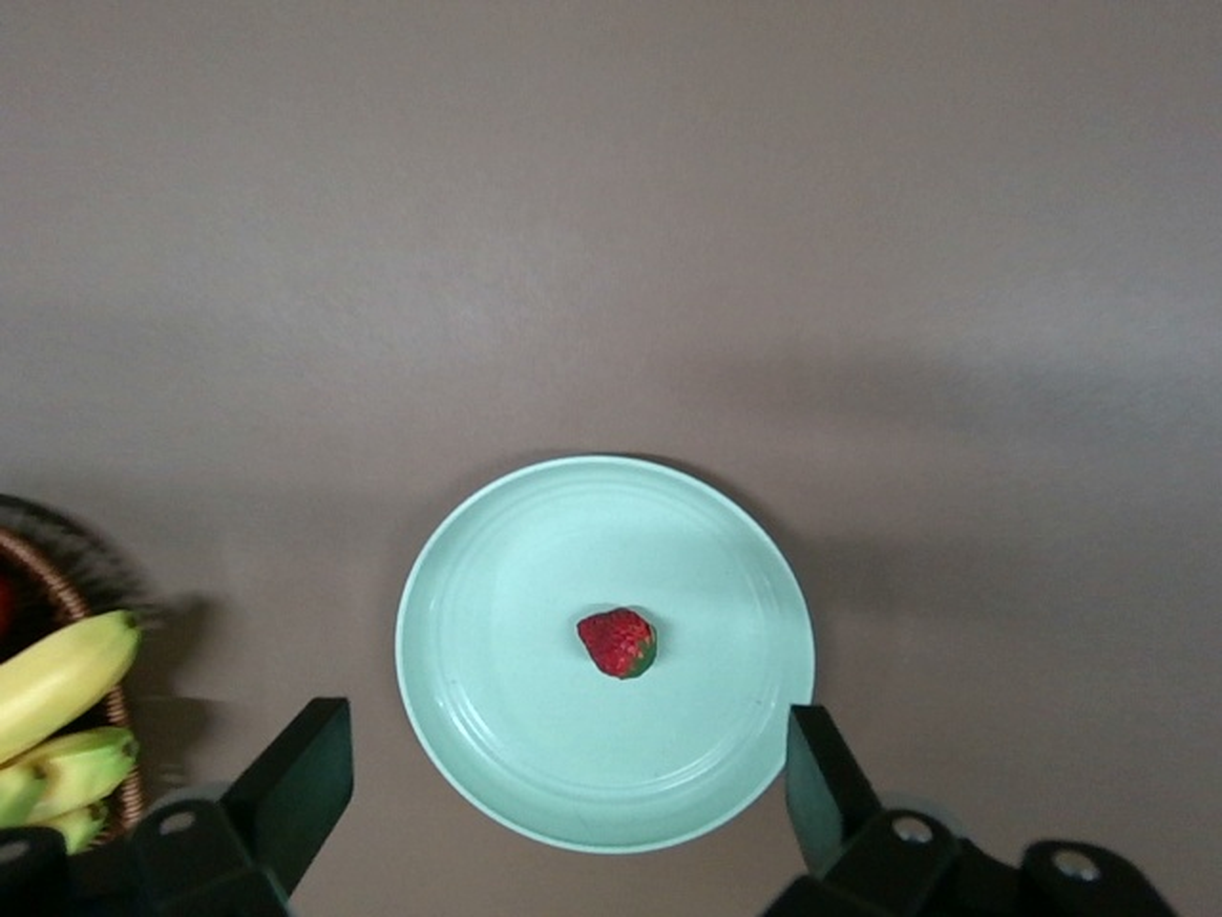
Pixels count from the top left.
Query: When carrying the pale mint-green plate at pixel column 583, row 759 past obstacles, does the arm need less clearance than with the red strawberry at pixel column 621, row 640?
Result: no
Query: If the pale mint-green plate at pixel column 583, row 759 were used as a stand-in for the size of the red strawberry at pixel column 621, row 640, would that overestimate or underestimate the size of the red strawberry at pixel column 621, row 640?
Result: overestimate
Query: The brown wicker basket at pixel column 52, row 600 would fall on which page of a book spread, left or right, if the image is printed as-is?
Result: left
